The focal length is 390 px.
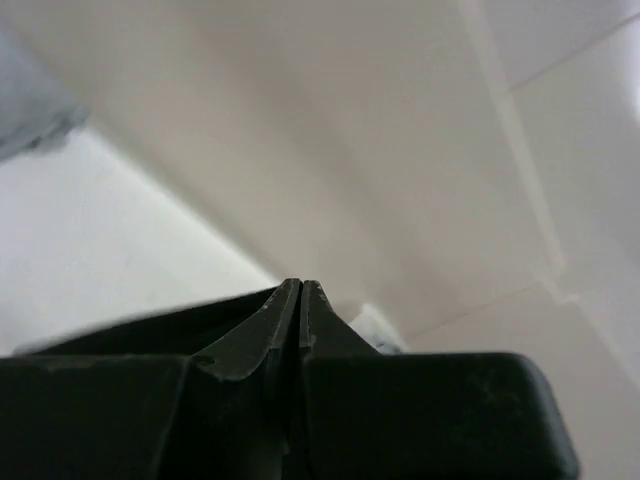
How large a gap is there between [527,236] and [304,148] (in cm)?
52.9

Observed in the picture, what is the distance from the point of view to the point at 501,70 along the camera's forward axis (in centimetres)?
58.3

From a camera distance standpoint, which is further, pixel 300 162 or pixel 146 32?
pixel 300 162

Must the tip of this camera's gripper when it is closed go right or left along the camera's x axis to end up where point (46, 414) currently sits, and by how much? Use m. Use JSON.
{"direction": "left", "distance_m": 0.017}

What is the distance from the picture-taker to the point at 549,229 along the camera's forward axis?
82.3 cm

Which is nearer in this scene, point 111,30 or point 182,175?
point 111,30

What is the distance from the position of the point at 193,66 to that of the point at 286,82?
0.134 metres

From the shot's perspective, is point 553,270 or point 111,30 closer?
point 111,30

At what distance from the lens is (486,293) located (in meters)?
0.965

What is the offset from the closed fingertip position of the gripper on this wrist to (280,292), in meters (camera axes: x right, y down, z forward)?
(-0.006, -0.001, -0.024)

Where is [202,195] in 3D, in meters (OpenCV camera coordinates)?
(-0.200, -0.091, 0.709)

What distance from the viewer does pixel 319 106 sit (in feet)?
1.977

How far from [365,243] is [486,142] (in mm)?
298

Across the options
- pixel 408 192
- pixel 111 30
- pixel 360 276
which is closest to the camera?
pixel 111 30

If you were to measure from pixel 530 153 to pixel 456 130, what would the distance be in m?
0.156

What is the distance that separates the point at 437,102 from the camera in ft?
2.005

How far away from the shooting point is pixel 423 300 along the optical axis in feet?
3.184

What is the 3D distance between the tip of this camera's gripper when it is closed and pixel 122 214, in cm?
48.1

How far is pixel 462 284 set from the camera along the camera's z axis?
0.936m

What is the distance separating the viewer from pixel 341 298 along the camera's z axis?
0.945 meters

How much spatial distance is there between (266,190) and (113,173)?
0.251m

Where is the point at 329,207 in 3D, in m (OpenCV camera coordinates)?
(0.032, -0.073, 0.745)

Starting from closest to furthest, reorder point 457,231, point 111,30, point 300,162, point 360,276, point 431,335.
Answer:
point 111,30 → point 300,162 → point 457,231 → point 360,276 → point 431,335

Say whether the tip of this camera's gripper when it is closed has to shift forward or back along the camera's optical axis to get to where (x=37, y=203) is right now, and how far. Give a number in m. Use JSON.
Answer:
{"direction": "forward", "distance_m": 0.294}

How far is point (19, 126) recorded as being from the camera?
17.26 inches

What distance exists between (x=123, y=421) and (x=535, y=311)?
1080mm

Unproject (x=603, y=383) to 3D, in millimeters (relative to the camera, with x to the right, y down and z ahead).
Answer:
(632, 300, 838)
